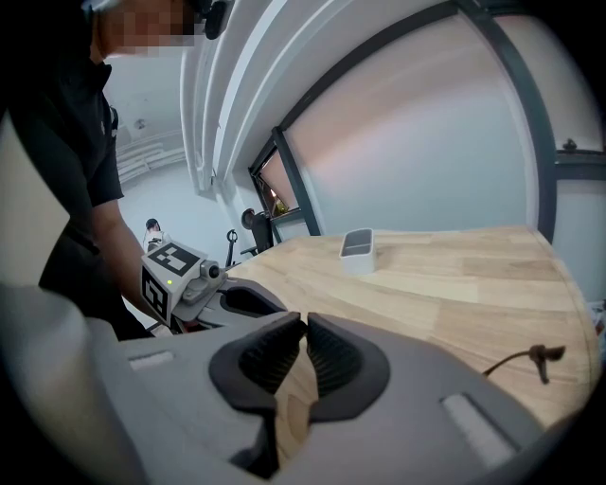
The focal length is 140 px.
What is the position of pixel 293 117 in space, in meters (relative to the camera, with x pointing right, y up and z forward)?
(-0.106, 1.116, 1.039)

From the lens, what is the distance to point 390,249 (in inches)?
17.41

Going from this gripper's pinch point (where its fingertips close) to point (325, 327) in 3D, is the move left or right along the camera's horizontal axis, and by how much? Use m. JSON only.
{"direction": "right", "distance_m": 0.020}

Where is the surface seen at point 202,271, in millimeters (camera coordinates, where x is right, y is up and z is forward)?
(-135, -39, 162)

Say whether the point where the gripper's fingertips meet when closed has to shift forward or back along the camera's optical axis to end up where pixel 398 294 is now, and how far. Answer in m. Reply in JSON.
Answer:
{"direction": "forward", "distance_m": 0.155}

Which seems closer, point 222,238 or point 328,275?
point 328,275

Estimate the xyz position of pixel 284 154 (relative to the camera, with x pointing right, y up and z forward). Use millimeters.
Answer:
(-202, 865, 1277)

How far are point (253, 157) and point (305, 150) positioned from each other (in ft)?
2.99

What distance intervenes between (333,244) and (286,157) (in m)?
1.08

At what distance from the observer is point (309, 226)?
1.46 meters

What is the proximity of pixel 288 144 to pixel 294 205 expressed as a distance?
73.9 centimetres

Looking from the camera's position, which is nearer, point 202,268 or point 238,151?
point 202,268

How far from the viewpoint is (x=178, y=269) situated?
0.13 meters

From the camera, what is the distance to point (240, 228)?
8.120ft

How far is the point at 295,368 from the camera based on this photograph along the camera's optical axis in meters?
0.19

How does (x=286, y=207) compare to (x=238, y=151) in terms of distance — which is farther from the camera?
(x=286, y=207)

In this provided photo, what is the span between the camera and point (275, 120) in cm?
107.8

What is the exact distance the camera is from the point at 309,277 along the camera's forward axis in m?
0.48

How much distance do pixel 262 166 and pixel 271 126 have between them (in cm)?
68.3

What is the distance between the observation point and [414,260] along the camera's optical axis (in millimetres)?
333

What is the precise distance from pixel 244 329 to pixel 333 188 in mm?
1245

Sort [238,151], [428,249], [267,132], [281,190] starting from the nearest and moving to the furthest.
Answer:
1. [428,249]
2. [267,132]
3. [238,151]
4. [281,190]

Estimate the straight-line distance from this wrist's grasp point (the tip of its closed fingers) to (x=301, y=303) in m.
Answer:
0.28

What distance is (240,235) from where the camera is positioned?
2.47 m

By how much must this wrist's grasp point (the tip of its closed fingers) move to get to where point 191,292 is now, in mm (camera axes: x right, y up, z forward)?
(-127, -7, 31)

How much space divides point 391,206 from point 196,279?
3.503 feet

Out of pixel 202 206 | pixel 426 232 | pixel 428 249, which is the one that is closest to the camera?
pixel 428 249
